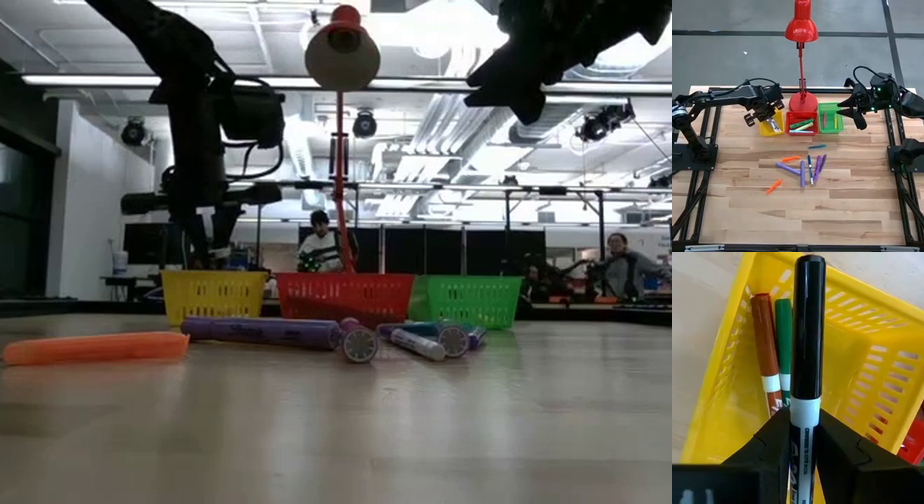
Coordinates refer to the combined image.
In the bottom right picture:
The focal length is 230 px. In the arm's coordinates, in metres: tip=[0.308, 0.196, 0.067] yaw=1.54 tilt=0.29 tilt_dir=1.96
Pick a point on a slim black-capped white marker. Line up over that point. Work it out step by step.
Slim black-capped white marker: pixel (807, 343)
Going straight down, the gripper lands at: (782, 395)
Gap right in the image ≈ -0.010 m (measured parallel to the ground, though from here the point appears right of the landing spot)
Gap up in the image ≈ 0.039 m
Image right, in the arm's axes = (cos(yaw), sin(yaw)) = (cos(1.54), sin(1.54)) = (0.031, 1.000)
Image up, in the arm's axes = (-sin(yaw), cos(yaw)) = (-1.000, 0.031)
Move = gap right × image right + gap up × image up = -0.010 × (0.031, 1.000) + 0.039 × (-1.000, 0.031) = (-0.039, -0.009) m
Goal = tip + move = (0.308, 0.196) + (-0.039, -0.009) = (0.269, 0.187) m
Length of the move = √((-0.039)² + (-0.009)²) = 0.040 m
Lined up already (within 0.02 m)? 0.040 ≥ 0.02, so no
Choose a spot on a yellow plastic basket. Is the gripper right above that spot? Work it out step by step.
Yellow plastic basket: pixel (886, 357)
Going straight down, the gripper lands at: (782, 395)
Gap right in the image ≈ 0.070 m
Gap up in the image ≈ 0.023 m
Image right, in the arm's axes = (cos(yaw), sin(yaw)) = (cos(1.54), sin(1.54)) = (0.031, 1.000)
Image up, in the arm's axes = (-sin(yaw), cos(yaw)) = (-1.000, 0.031)
Move = gap right × image right + gap up × image up = 0.070 × (0.031, 1.000) + 0.023 × (-1.000, 0.031) = (-0.021, 0.071) m
Goal = tip + move = (0.308, 0.196) + (-0.021, 0.071) = (0.287, 0.267) m
Length of the move = √((-0.021)² + 0.071²) = 0.074 m
Lined up (within 0.02 m)? 0.074 ≥ 0.02, so no
